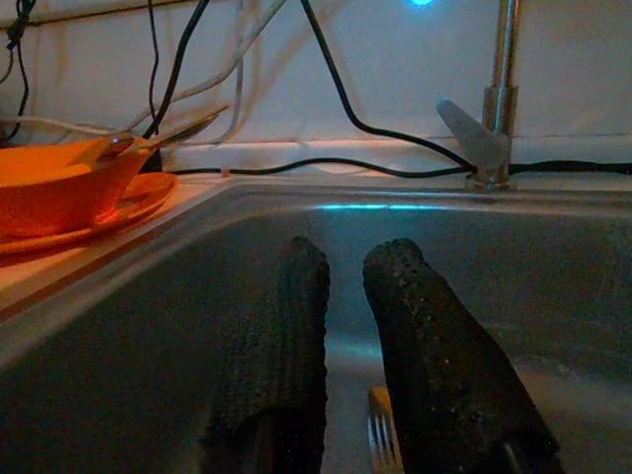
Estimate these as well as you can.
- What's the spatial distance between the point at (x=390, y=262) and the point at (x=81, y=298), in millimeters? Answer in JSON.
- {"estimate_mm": 221}
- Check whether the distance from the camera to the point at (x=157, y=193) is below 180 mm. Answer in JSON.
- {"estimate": false}
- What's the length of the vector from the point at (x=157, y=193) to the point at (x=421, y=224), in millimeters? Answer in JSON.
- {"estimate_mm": 258}
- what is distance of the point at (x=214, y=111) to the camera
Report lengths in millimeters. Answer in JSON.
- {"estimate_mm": 344}
